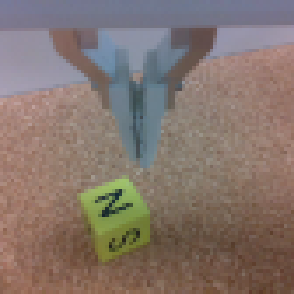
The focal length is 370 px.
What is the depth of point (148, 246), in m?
0.25
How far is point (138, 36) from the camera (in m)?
0.41
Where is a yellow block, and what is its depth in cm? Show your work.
Position in the image: (117, 218)
Opposite edges: (106, 183), (128, 250)
Apparent span = √((128 − 106)² + (250 − 183)²) = 71 px
Actual span ≈ 4.6 cm
Distance = focal length × actual span / apparent span = 370 × 4.6 / 71 = 24.0 cm
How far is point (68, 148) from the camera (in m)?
0.33
